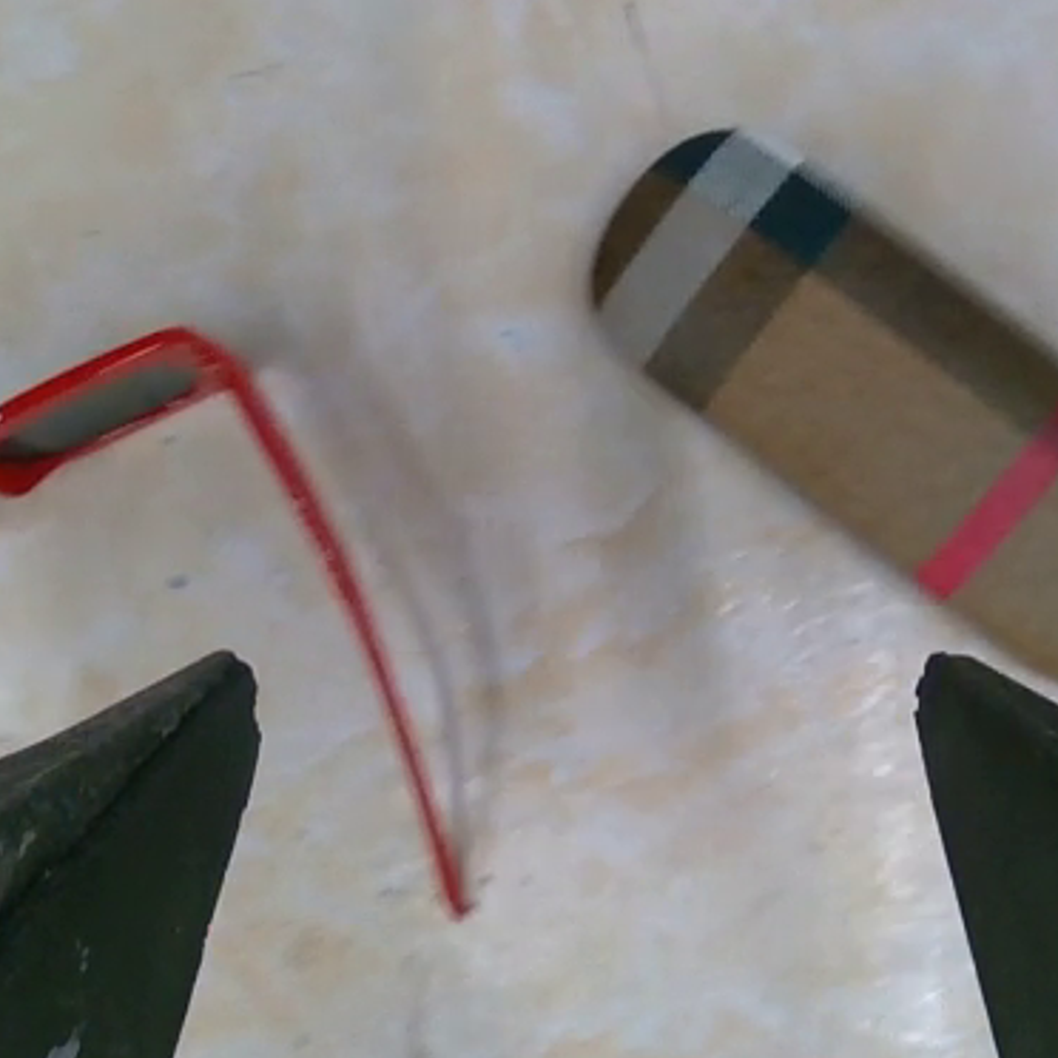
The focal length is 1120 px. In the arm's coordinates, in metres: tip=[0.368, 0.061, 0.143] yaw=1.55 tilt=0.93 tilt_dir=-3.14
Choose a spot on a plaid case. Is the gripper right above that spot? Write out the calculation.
Plaid case: at (814, 337)
Where the gripper would land: (612, 637)
Offset right in the image ≈ 0.044 m
Offset up in the image ≈ 0.066 m
Image right, in the arm's axes = (cos(yaw), sin(yaw)) = (cos(1.55), sin(1.55)) = (0.021, 1.000)
Image up, in the arm's axes = (-sin(yaw), cos(yaw)) = (-1.000, 0.021)
Move = offset right × image right + offset up × image up = 0.044 × (0.021, 1.000) + 0.066 × (-1.000, 0.021) = (-0.065, 0.045) m
Target = tip + move = (0.368, 0.061) + (-0.065, 0.045) = (0.303, 0.106) m
Length of the move = √((-0.065)² + 0.045²) = 0.079 m
Lined up (within 0.02 m)? 0.079 ≥ 0.02, so no
